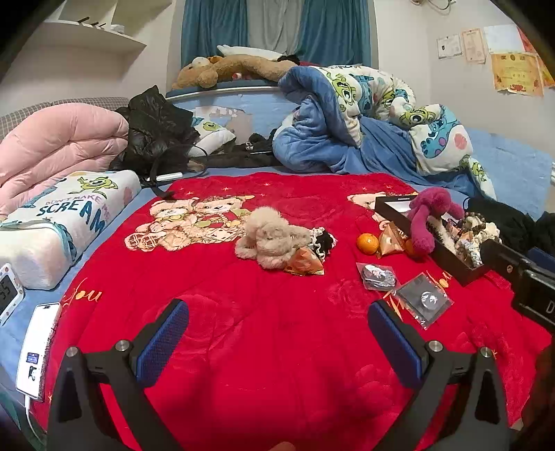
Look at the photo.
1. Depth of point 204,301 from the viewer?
About 0.246 metres.
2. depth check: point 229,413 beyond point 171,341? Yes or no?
Yes
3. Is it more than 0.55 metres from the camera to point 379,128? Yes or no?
Yes
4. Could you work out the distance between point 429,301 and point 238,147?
My estimate is 1.137 metres.
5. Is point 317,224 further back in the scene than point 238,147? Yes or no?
No
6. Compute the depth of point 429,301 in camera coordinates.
Estimated at 0.224 metres.
